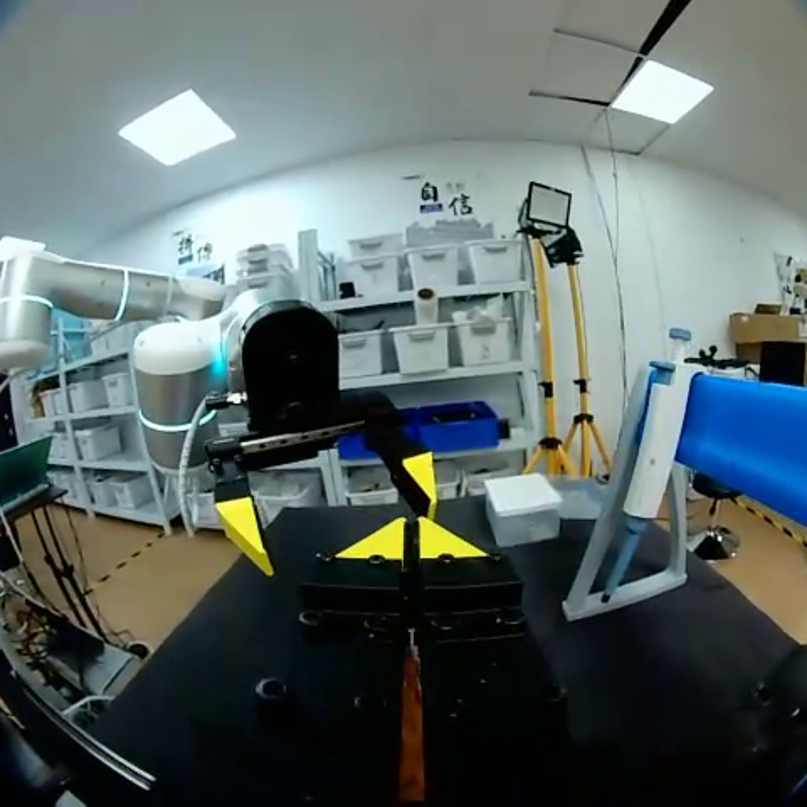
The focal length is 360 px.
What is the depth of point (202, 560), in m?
1.685
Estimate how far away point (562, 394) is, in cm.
228.4
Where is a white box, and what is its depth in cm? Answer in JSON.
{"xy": [419, 343], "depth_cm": 172.1}
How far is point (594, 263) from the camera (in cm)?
219.9
